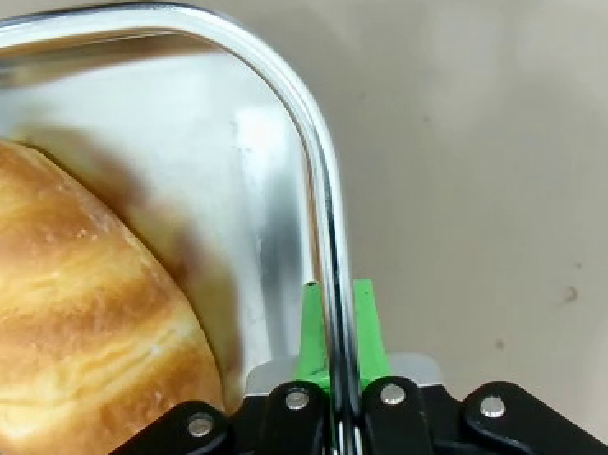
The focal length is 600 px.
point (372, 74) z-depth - 15 cm.
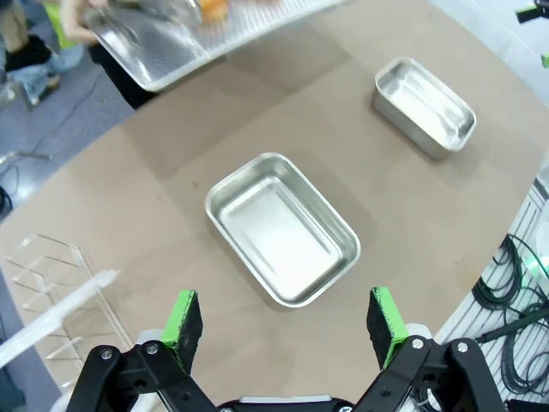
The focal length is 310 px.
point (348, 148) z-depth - 48 cm.
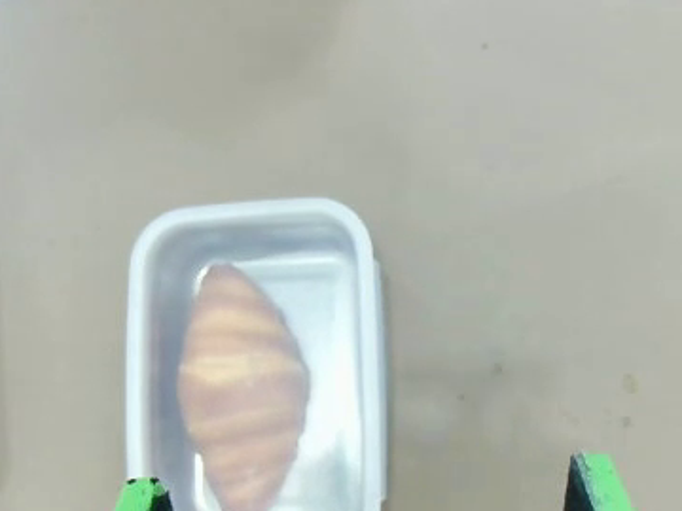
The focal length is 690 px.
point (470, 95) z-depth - 42 cm.
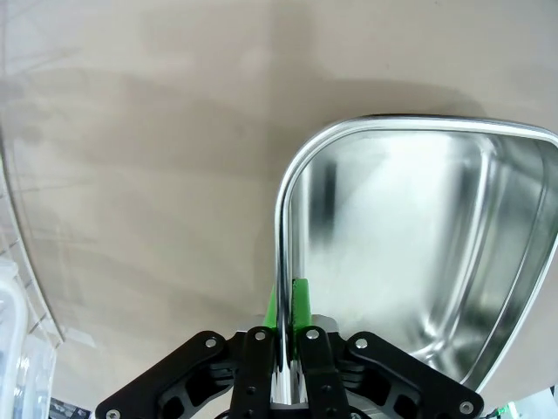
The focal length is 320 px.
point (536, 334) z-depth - 22 cm.
